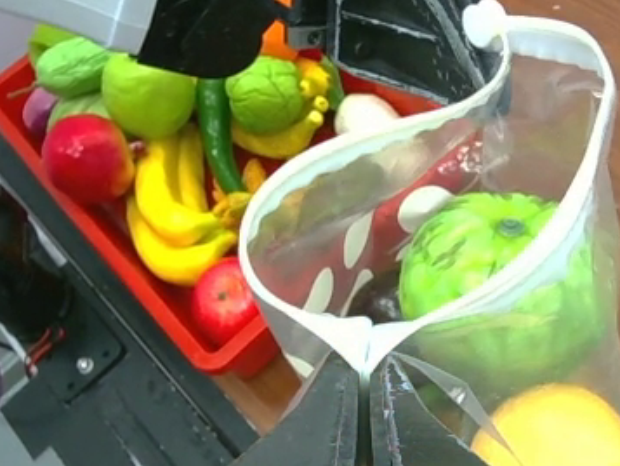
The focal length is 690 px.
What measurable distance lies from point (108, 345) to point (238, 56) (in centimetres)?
32.2

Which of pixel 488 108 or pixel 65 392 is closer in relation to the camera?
pixel 488 108

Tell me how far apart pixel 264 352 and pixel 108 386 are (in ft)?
0.504

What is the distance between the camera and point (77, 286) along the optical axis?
0.663 meters

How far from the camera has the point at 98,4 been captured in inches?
14.36

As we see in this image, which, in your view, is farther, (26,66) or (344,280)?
(26,66)

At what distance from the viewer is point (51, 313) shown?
0.622m

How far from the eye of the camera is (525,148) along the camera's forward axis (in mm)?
237

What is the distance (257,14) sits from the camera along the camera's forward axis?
1.243 feet

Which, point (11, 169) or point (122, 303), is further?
point (11, 169)

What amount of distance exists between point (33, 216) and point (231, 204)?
29.2 cm

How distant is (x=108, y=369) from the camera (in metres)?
0.606

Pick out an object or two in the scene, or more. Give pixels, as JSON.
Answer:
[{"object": "orange", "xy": [567, 446]}]

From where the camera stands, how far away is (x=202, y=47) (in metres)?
0.390

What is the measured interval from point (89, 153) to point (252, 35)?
0.822 feet

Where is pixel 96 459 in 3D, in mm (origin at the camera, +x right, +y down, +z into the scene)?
(-175, 187, 567)

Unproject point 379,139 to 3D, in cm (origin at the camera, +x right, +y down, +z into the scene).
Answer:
(2.2, -2.8, 21.1)

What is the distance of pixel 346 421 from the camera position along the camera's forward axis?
0.102 meters
